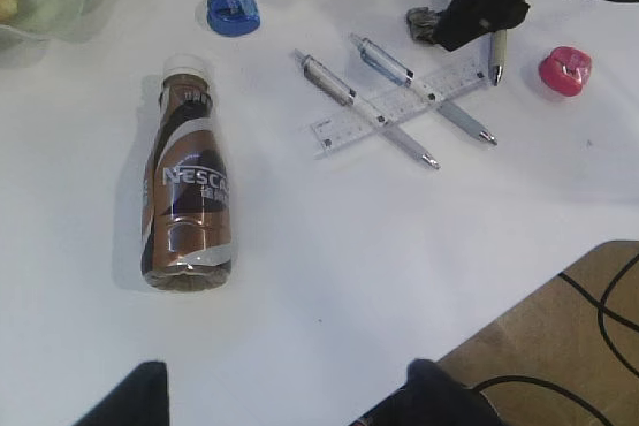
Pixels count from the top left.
<question>Next, the distance between the ruler at [339, 131] and the coffee bottle at [188, 250]. Give it in cm. Round it. Tell me briefly.</question>
<answer>Close to 17 cm.</answer>
<question>Check whether the width of the coffee bottle at [188, 250] is under 3 cm.</question>
<answer>no</answer>
<question>Compute the real length of the coffee bottle at [188, 250]. Give it in cm. Round it. Tell me briefly.</question>
<answer>Best guess, 17 cm.</answer>
<question>What is the depth value of the blue pencil sharpener at [234, 16]? Give it in cm. Round it. Tell me briefly.</question>
<answer>It's about 45 cm away.</answer>
